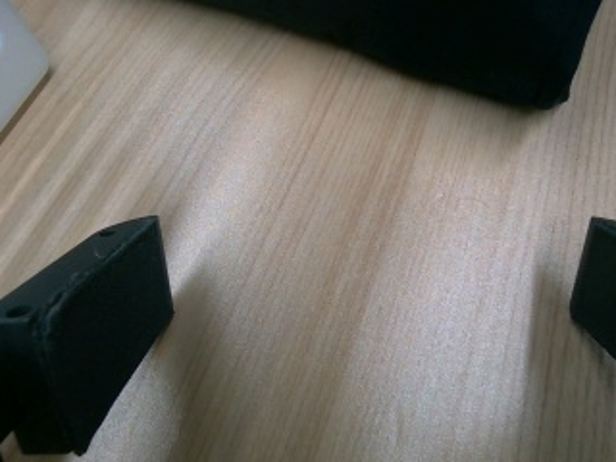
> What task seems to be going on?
No clear task can be made out, as the open gripper is just over a bare patch of the surface and isn't holding anything.
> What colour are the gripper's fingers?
The gripper's fingers are black.
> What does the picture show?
Two black gripper fingers are held open over a light wood-grain surface, with a dark object along the top edge and part of a whitish object in the top left corner.
> Point x=168, y=93 and point x=599, y=206: which of them is farther from the lens? Reply in plain English.
Point x=168, y=93.
> What's the length of the vector from point x=601, y=351 to the spot seen at x=428, y=37? Reply in plain English.
Roughly 89 mm in a straight line.
